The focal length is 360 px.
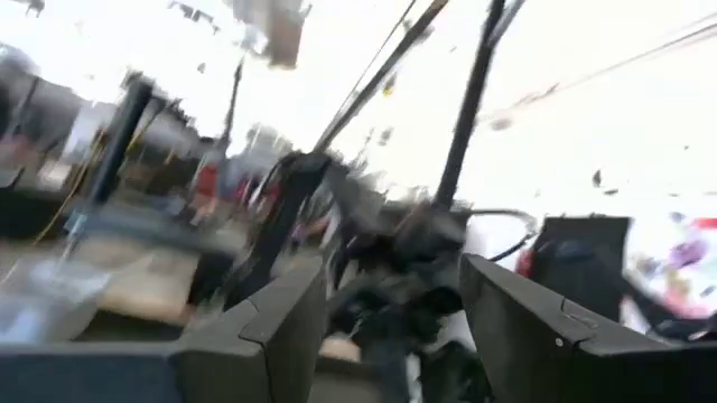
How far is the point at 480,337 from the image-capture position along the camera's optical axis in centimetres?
8.8

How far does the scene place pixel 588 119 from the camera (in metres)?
3.147

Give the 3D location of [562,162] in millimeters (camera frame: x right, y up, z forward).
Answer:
(1866, 400, 3343)

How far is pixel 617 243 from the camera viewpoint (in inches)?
99.00

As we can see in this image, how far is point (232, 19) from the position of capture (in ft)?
11.532

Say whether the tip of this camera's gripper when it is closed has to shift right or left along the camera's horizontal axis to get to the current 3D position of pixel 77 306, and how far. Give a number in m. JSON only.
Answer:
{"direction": "left", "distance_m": 0.437}

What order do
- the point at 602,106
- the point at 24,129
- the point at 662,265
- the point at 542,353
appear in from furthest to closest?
the point at 24,129 > the point at 602,106 > the point at 662,265 > the point at 542,353

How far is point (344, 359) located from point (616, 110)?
324.8cm

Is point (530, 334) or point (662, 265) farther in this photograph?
point (662, 265)

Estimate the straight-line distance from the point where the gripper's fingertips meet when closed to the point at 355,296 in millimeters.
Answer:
239

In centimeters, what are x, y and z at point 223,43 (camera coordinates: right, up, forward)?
(-135.9, 160.4, 354.5)

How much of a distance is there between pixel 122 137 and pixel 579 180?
341.9cm

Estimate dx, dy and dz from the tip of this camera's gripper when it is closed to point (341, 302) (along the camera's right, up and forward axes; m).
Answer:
(-0.029, -0.072, 0.231)

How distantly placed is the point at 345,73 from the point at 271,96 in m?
0.830

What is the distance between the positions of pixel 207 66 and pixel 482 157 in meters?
3.051

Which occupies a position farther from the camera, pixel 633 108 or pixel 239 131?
pixel 239 131

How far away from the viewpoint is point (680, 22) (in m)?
2.524

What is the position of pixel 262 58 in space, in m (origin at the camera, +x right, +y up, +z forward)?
(-1.010, 1.503, 3.686)

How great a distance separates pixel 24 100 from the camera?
3.475 m

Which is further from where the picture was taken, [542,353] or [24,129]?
[24,129]

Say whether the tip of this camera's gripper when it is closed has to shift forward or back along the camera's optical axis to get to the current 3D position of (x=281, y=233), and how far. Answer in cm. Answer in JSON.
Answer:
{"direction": "forward", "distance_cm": 57.9}

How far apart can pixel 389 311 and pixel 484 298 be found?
0.268 m

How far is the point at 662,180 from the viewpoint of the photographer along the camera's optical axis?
2.667 m

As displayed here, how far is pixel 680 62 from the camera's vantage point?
8.350 ft

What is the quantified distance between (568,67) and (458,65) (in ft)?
3.257

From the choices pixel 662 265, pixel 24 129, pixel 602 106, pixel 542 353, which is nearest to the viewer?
pixel 542 353

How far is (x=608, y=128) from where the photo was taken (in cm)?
300.4
